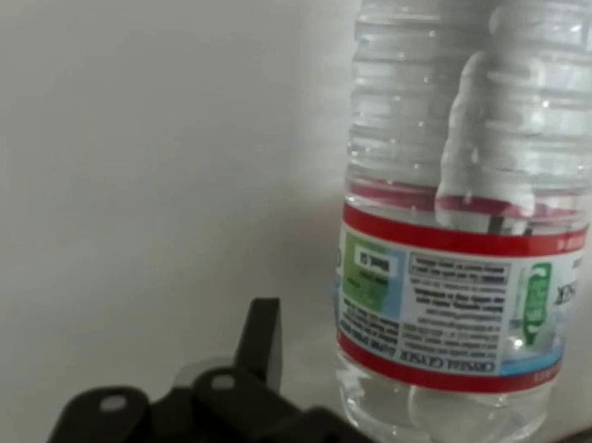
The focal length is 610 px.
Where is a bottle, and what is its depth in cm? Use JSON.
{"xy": [487, 23], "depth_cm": 12.6}
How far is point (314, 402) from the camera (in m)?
0.219
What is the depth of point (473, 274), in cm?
13.6
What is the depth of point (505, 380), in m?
0.142
